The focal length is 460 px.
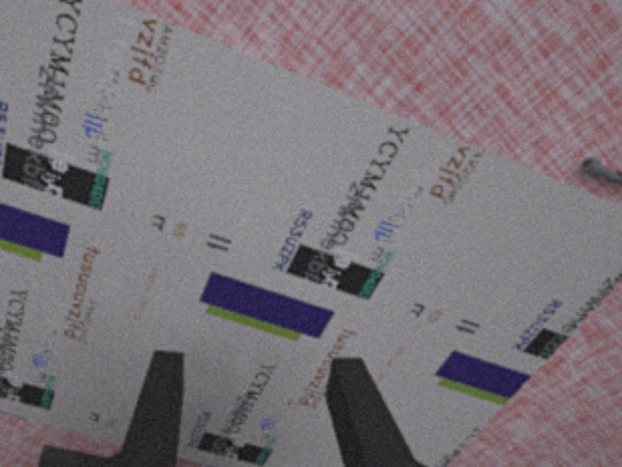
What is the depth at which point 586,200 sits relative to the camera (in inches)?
8.20

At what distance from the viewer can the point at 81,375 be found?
0.686ft

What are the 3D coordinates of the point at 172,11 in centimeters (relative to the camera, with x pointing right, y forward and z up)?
(-4.7, 15.1, 7.4)

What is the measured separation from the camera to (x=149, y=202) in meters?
0.177

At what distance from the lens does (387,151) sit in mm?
185

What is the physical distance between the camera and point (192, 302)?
0.658 ft

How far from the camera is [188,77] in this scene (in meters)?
0.160

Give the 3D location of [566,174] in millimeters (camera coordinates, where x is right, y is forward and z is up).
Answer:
(94, 202, 22)

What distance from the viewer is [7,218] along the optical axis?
16.9 cm

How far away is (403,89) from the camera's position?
0.579 feet
